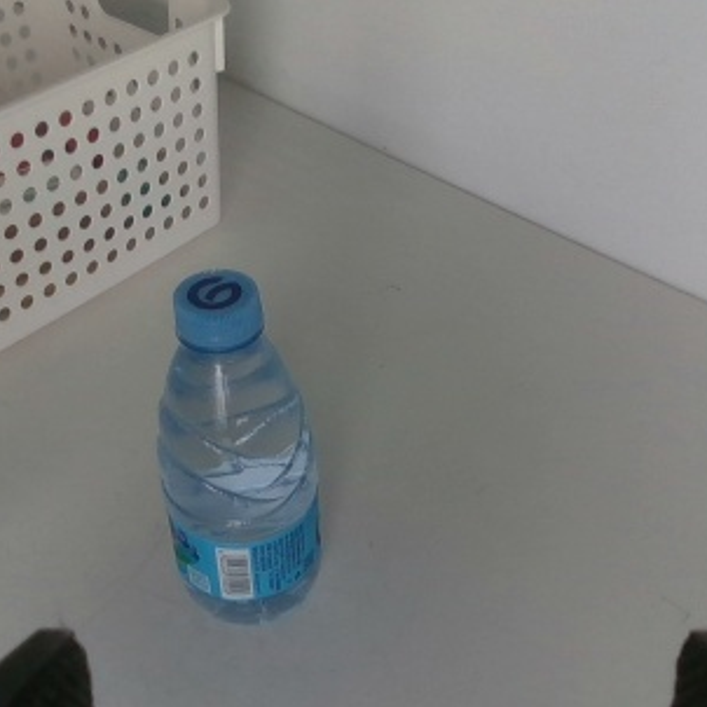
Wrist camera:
Viewed upside down, would the bottle near (232, 422) look lower in the photo than the blue cap near (218, 303)?
no
If the robot shifts sideways to the camera's left, does it go away from or toward the bottle near (232, 422)?
toward
If this photo were rotated a quarter turn anticlockwise, which part would the blue cap near (218, 303) end up in, top or bottom?
bottom
With a close-up lens at one fixed working distance, which of the blue cap near (218, 303) or the bottle near (232, 422) would take more scanning to image completely?
the bottle
If you cropped rows off the bottom of the photo one at a time, which of the blue cap near (218, 303) or the bottle near (232, 422) would disappear first?
the bottle
